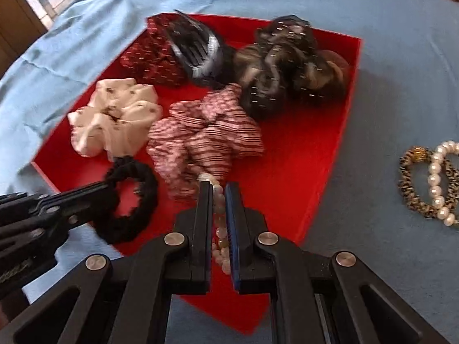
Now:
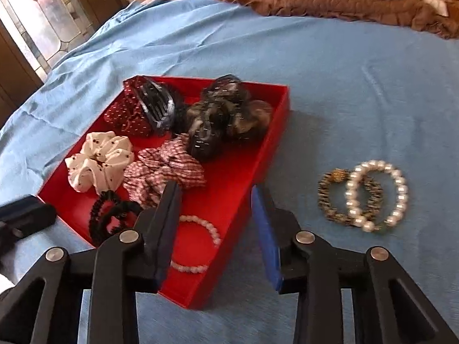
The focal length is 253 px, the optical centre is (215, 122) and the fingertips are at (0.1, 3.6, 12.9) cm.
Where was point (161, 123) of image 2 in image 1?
[199, 69]
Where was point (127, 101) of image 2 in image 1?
[150, 42]
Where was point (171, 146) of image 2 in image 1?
[220, 99]
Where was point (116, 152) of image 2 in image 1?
[137, 105]
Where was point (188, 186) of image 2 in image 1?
[242, 155]
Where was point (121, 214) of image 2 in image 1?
[141, 190]
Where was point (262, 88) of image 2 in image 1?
[331, 37]
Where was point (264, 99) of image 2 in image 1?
[335, 50]
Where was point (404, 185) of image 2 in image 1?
out of view
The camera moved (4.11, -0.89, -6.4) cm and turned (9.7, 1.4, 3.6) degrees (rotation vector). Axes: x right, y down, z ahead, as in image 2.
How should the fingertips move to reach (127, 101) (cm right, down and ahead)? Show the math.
Match in image 1: (150, 42)
Lens distortion: too large to triangulate
Depth ≈ 34.4 cm
Right of the camera ≈ -12.5 cm
Down from the camera ≈ -3.1 cm
Offset = (right, down, depth) - fingertips = (-12.5, -3.1, 34.4) - (0.1, 3.6, 12.9) = (-12.6, -6.7, 21.5) cm
Between the fingers? no
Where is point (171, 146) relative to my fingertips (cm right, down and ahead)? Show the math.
Match in image 1: (220, 99)
Lens distortion: small
Without the rotation = (220, 99) rotated by (-9.7, -1.4, -3.6) degrees = (214, 142)
Parallax in x = 214 - 171 = 43 px
Pixels from centre = 214 - 215 = -1 px
Depth = (focal length · move right - pixels from centre · move ahead) / parallax = (253 · 4.11 - (-1) · (-6.4)) / 43 = (1039.83 - 6.4) / 43 = 1033.43 / 43 = 24.0 cm
Right of the camera = (x - centre x) · depth / focal length = (171 - 215) · 24.0 / 253 = -4.2 cm
Down from the camera = (y - centre y) · depth / focal length = (146 - 122) · 24.0 / 253 = 2.3 cm
Offset = (right, down, depth) - fingertips = (-4.2, 2.3, 24.0) - (0.1, 3.6, 12.9) = (-4.3, -1.3, 11.1) cm
Between the fingers? no
